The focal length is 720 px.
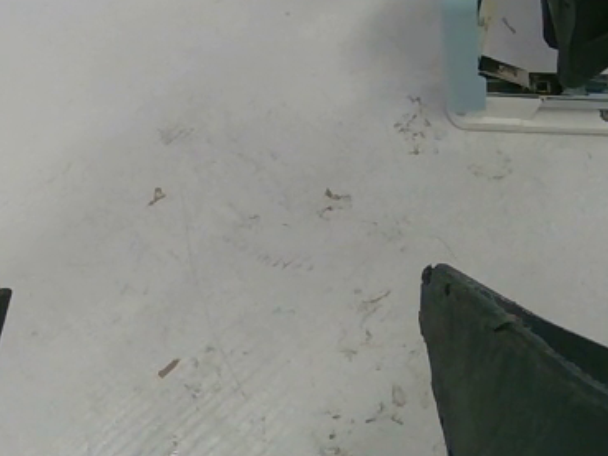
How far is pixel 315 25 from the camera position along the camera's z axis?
43.4 cm

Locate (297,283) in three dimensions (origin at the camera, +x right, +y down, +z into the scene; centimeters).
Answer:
(-0.4, 2.9, 37.3)

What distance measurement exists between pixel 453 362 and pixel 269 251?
9.94 inches

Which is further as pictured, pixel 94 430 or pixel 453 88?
pixel 453 88

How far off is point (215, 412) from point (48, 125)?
184mm

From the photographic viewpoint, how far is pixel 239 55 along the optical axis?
0.421m

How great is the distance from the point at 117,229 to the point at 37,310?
5.9cm

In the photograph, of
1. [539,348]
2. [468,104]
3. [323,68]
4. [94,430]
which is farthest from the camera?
[323,68]

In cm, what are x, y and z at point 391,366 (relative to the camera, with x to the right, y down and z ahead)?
(4.2, 6.8, 36.4)

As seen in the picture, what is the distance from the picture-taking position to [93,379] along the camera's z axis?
0.345m

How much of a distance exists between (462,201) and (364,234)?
5.8 cm

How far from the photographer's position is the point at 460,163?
41.0cm

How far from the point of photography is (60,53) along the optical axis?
1.342 ft

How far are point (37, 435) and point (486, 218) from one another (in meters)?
0.257

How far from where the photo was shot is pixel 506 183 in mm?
408

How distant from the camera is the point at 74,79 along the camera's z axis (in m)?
0.404

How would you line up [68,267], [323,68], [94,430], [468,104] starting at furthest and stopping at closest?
1. [323,68]
2. [468,104]
3. [68,267]
4. [94,430]

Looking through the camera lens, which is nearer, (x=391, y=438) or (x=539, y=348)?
(x=539, y=348)

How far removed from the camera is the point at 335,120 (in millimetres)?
412

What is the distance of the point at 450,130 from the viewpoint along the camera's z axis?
0.417 m

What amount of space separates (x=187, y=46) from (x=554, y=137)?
22.0cm

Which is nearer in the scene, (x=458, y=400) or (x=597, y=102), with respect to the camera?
(x=458, y=400)

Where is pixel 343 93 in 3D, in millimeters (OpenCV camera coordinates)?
(22, -79, 419)
